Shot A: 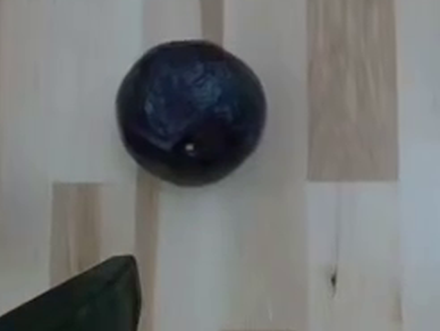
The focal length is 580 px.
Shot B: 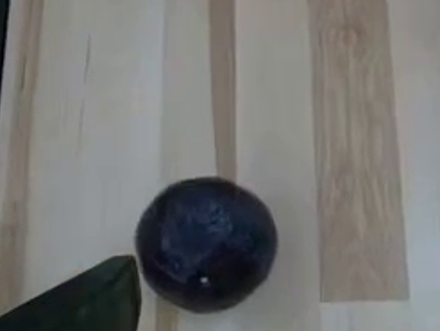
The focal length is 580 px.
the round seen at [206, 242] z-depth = 26.1 centimetres
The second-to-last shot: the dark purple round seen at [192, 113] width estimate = 6.5 centimetres
